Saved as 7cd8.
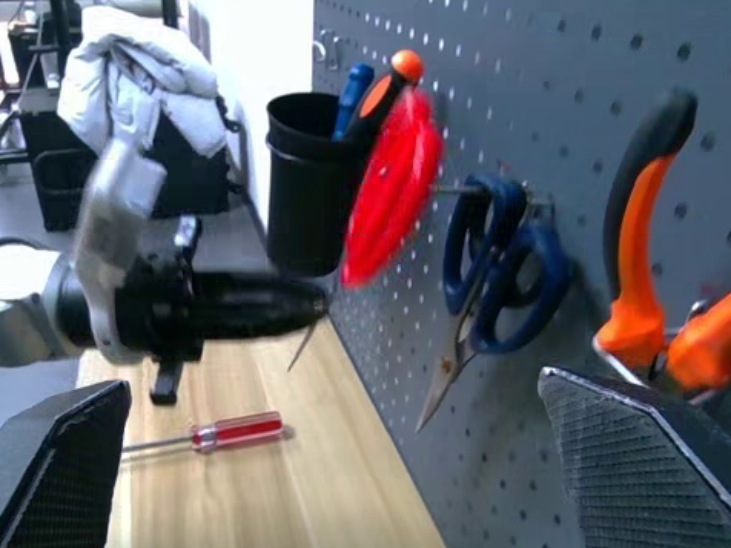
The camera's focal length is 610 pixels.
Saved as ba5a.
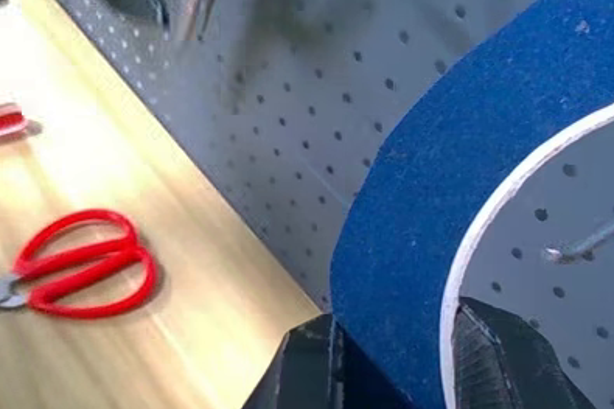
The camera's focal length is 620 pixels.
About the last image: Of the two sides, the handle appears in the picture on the left.
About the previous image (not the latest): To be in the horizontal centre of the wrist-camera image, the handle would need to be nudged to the left.
